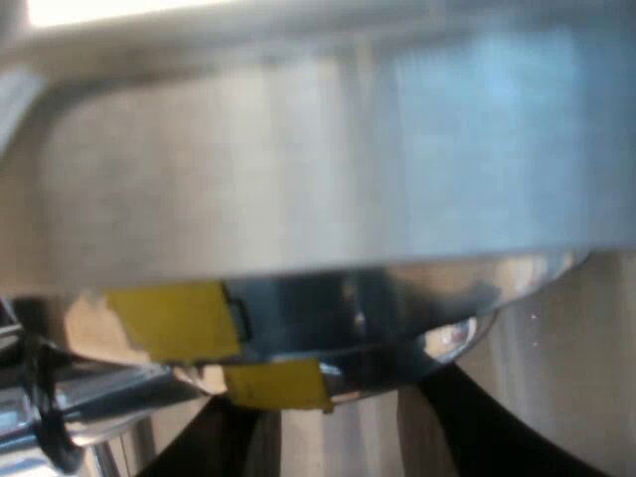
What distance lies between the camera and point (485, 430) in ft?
0.247

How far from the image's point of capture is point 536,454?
7.0 cm

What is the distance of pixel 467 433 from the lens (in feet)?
0.247

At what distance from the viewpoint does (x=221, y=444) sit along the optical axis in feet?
0.253

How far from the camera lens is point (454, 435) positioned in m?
0.075

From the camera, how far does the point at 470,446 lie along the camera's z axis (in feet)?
0.239
